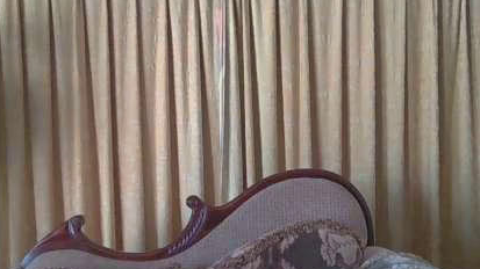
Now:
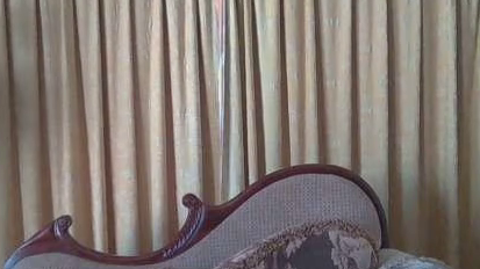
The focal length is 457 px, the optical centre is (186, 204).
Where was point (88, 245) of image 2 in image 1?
[99, 242]
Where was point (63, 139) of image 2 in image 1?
[74, 145]
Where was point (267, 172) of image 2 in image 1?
[264, 176]
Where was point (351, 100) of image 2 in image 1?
[342, 110]
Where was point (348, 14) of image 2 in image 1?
[338, 30]
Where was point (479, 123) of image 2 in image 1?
[459, 131]
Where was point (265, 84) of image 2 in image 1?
[262, 94]
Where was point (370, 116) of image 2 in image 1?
[359, 125]
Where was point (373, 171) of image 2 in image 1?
[361, 175]
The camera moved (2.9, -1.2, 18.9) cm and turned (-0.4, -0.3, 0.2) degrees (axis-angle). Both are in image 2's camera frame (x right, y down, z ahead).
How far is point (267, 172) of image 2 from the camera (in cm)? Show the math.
Same point in image 1: (264, 176)
Lens distortion: small
With the camera's turn undone = (264, 176) rotated by (0.4, 0.3, -0.2) degrees = (266, 172)
Parallax in x = 266 - 267 = -1 px, too small to triangulate
Depth by eye: about 245.8 cm
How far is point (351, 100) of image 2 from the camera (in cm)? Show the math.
Same point in image 1: (342, 110)
Lens distortion: small
With the camera's turn undone = (342, 110) rotated by (0.4, 0.3, -0.2) degrees = (345, 106)
Parallax in x = 345 - 351 = -6 px, too small to triangulate
Depth by eye: about 242.6 cm
